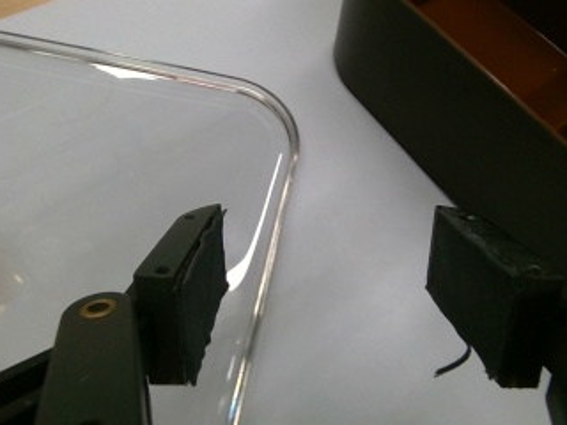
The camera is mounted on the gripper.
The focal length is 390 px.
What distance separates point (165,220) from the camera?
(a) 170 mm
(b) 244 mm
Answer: (a) 170 mm
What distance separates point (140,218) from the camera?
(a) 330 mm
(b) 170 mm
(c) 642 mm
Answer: (b) 170 mm
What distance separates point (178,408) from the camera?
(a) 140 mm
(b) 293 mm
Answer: (a) 140 mm
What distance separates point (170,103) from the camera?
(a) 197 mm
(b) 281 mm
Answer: (a) 197 mm
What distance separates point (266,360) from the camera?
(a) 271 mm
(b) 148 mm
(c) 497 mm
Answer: (b) 148 mm
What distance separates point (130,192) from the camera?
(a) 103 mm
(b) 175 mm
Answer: (b) 175 mm
